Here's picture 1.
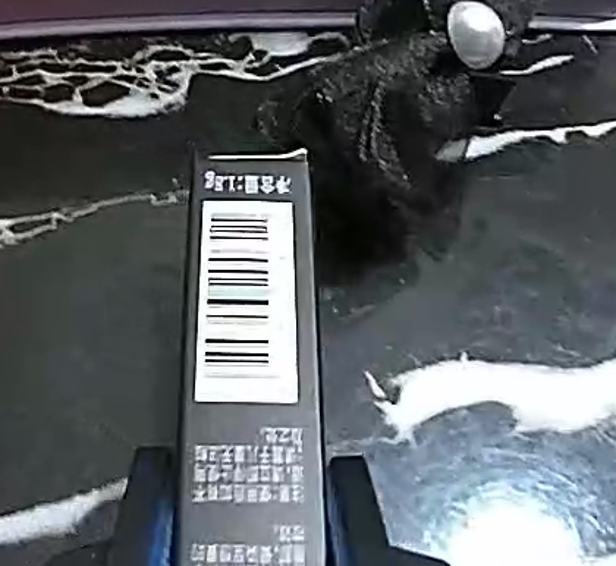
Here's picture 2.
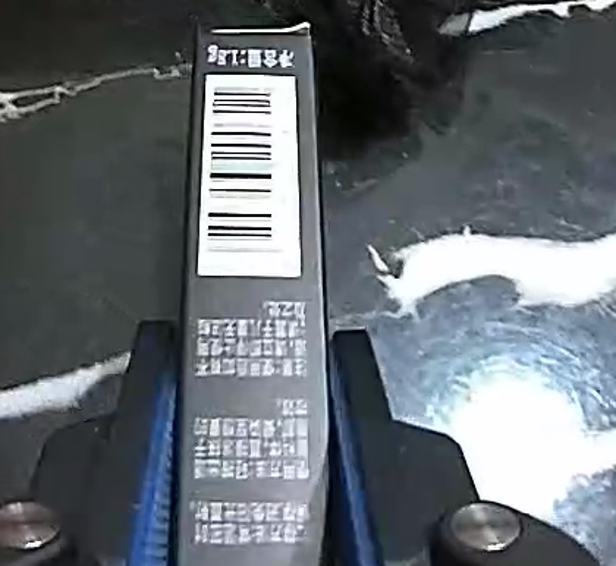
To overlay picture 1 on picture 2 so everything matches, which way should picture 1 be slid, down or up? Up.
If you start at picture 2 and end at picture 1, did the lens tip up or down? Up.
